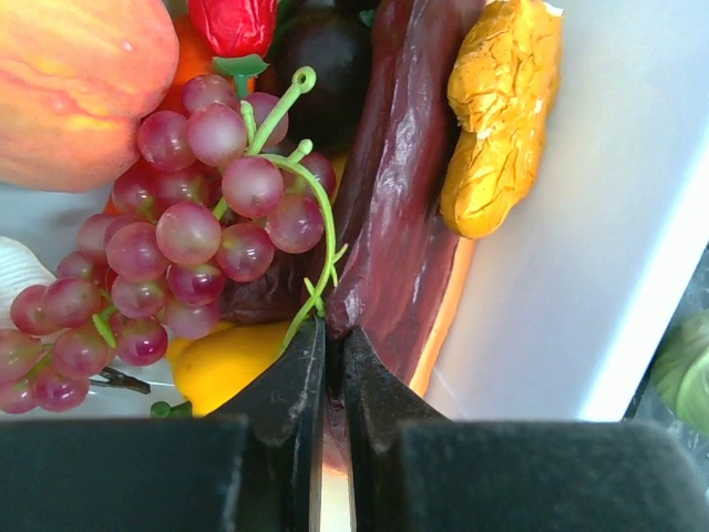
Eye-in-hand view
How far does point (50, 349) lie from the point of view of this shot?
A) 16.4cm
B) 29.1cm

A

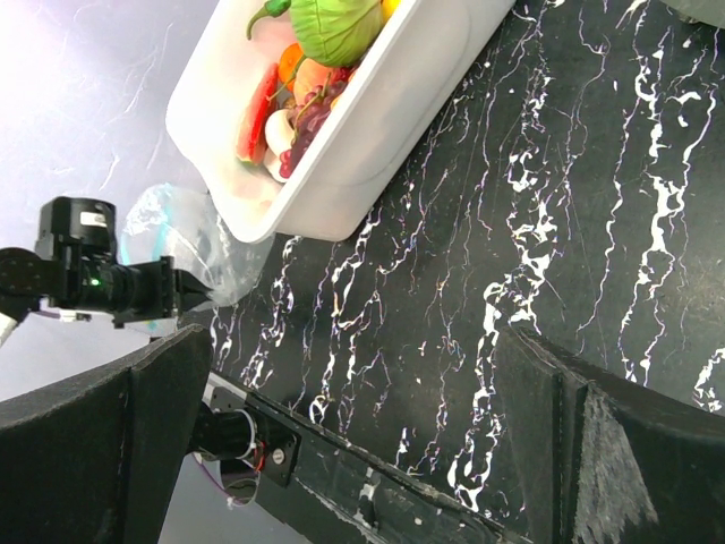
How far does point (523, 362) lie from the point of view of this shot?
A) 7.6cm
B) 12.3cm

B

